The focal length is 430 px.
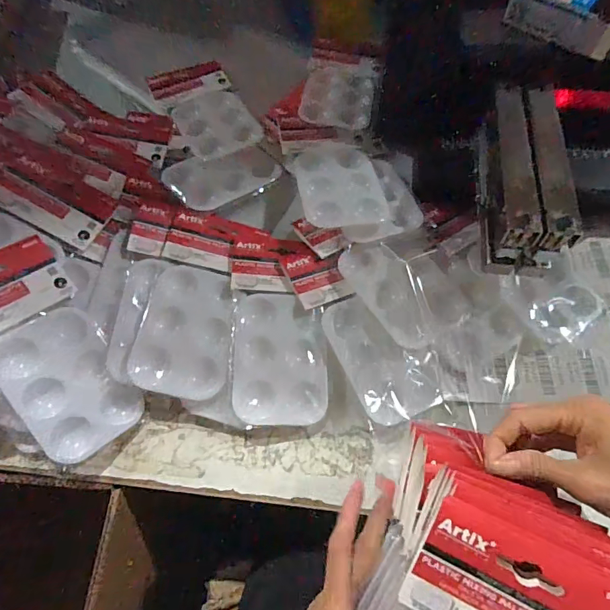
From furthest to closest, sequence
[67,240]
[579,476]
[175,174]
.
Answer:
[175,174], [67,240], [579,476]

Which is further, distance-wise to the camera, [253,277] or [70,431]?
[253,277]

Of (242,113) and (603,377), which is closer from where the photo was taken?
(603,377)

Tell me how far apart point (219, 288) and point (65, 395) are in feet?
0.536

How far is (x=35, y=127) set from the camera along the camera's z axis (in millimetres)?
457

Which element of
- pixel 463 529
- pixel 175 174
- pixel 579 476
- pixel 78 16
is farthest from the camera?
pixel 78 16

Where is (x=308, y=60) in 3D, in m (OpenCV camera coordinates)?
(0.005, -0.332, 0.579)

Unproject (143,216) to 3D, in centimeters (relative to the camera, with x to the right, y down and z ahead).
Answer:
(-16.7, -9.1, 43.9)

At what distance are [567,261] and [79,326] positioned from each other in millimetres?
481

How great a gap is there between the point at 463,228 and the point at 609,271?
15.7 cm

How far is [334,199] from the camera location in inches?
17.58

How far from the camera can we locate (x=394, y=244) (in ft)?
1.422

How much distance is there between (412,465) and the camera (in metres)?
0.295

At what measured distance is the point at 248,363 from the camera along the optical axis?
1.295 feet

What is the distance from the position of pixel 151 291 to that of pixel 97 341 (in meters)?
0.067

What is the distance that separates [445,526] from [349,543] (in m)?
0.097

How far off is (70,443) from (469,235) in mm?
421

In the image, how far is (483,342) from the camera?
40.8 centimetres

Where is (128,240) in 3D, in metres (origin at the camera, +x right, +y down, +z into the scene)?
(-0.176, -0.065, 0.426)

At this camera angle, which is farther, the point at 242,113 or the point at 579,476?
the point at 242,113

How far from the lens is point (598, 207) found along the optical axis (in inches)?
17.67

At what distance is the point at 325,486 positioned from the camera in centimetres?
37.2

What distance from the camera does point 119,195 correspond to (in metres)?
0.443
